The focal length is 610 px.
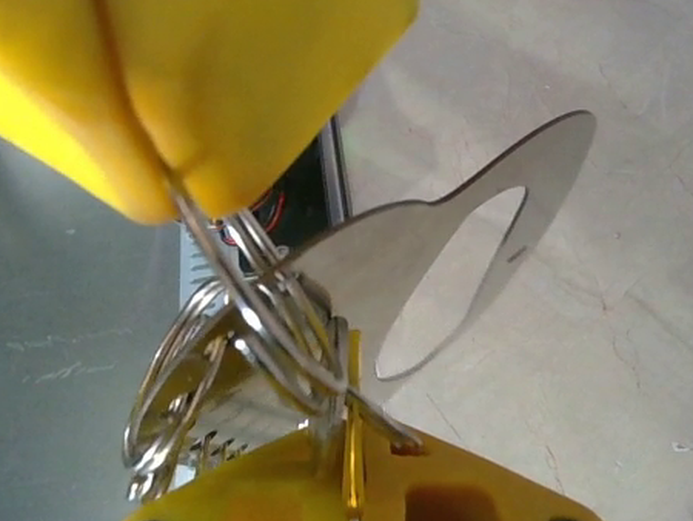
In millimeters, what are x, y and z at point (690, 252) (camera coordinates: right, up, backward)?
(224, 6, -392)

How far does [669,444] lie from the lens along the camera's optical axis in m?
0.346

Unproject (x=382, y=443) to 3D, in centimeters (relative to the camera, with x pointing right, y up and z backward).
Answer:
(0.5, -2.5, -8.4)

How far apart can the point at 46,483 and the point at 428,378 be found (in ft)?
0.855

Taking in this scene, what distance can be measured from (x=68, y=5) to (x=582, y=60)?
0.505 m

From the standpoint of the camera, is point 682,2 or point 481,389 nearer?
point 481,389

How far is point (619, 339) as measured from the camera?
1.235 ft

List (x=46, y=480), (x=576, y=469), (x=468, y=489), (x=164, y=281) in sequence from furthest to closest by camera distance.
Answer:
(x=164, y=281)
(x=46, y=480)
(x=576, y=469)
(x=468, y=489)

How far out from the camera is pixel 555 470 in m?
0.352

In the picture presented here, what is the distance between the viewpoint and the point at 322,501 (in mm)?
70

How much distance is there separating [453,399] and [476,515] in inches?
12.43

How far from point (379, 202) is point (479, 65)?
0.150 meters

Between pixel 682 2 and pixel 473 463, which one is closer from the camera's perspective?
pixel 473 463

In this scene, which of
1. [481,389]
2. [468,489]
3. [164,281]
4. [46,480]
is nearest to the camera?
[468,489]

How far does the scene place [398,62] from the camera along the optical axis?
50.8cm

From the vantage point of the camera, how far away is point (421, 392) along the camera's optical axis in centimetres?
38.5

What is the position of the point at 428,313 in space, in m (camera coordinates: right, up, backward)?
(0.055, -0.035, -0.407)

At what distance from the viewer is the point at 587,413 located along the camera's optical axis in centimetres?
36.1

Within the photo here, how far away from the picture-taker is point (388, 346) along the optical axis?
403 millimetres

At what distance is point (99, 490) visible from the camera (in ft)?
1.297

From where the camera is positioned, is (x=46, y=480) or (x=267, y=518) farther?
(x=46, y=480)

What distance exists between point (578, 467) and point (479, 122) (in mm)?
255

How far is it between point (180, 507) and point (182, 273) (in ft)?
1.317
